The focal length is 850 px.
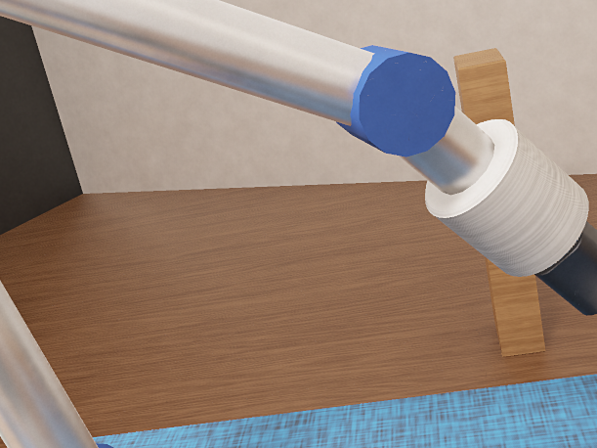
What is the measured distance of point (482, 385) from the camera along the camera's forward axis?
7.266 feet

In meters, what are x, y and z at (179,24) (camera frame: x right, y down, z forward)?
(-0.063, -0.105, 0.449)

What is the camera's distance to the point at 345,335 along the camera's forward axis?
2.658 m

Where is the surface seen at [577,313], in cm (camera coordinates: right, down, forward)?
(81.1, 25.9, 246.9)

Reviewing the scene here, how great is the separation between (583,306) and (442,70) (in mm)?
194

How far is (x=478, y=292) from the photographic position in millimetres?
2737

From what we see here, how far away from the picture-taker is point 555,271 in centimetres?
53.8

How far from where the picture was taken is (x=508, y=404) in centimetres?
73.0

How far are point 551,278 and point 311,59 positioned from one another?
211 millimetres

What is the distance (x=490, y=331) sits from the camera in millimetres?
2482

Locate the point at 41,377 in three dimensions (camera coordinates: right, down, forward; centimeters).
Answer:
(-15.1, 9.0, 50.1)

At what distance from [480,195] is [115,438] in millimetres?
477

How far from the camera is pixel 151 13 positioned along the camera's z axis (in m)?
0.445

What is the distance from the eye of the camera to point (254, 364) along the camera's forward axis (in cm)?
260.3

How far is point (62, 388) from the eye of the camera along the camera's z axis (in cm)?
51.8
